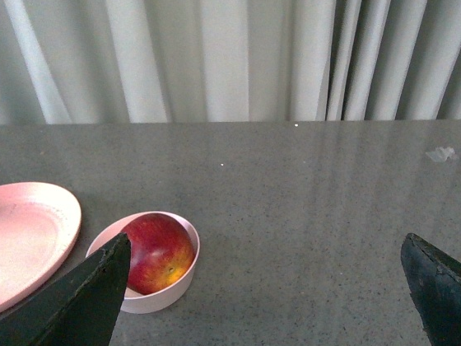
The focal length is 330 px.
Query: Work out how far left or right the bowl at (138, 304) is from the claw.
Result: 10.6 cm left, roughly.
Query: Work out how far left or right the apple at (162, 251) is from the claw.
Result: 8.2 cm left, roughly.
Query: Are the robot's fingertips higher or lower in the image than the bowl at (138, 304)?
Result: The robot's fingertips are higher in the image.
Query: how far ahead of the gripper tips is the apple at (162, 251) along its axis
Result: That'd be 15.8 cm.
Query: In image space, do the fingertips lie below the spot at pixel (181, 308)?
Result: No.
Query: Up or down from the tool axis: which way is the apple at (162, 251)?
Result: You'd move down.
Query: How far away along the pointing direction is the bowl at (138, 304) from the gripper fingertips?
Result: Approx. 13.3 cm.
